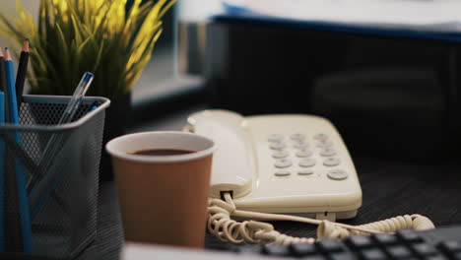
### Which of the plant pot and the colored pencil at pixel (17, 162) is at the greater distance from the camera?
The plant pot.

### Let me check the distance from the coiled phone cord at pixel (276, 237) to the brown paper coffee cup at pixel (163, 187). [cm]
11.7 cm.

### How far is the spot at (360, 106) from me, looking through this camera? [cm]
88.7 cm.

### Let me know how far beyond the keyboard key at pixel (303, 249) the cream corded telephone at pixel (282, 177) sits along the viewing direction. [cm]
16.6 cm.

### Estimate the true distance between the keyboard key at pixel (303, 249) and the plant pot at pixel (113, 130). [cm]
27.8 cm.

